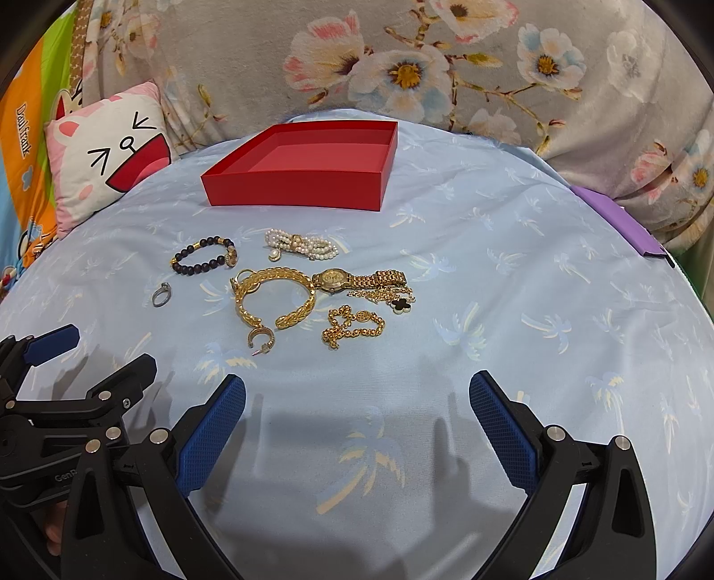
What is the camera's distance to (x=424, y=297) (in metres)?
0.20

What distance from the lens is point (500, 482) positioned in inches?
4.11

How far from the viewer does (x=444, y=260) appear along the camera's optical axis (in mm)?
234

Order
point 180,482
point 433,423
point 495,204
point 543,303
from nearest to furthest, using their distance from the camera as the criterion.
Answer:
1. point 180,482
2. point 433,423
3. point 543,303
4. point 495,204

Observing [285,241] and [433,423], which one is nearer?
[433,423]

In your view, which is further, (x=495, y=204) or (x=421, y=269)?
(x=495, y=204)

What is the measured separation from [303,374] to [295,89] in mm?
606

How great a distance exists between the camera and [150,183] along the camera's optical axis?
1.442ft

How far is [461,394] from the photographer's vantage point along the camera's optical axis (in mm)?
144

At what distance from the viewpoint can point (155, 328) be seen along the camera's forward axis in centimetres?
17.4

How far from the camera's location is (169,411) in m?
0.13

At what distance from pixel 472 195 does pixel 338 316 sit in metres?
0.29

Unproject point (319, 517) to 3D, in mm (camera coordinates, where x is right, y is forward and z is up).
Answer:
(-18, 97, -99)

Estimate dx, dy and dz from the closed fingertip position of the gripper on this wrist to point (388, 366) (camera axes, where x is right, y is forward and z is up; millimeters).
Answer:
(17, 29, -3)

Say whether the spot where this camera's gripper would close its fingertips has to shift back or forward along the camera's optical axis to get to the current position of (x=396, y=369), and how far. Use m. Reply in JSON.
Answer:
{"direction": "forward", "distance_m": 0.028}

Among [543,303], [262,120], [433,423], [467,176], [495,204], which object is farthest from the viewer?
[262,120]

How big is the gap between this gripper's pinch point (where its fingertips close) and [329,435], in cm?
3.6

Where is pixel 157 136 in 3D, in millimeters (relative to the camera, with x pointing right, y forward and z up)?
(-489, 448, 397)

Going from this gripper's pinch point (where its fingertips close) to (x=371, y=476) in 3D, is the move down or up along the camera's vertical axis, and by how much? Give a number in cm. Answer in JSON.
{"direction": "down", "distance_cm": 4.8}

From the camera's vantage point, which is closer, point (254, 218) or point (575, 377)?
point (575, 377)

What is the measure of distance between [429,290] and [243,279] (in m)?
0.15

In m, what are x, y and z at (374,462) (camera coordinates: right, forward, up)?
(0.008, 0.118, -0.079)

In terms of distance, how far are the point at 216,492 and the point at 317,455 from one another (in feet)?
0.19

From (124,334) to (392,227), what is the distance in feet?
0.90

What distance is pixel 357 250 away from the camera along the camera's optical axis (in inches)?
9.68

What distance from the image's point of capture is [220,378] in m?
0.15
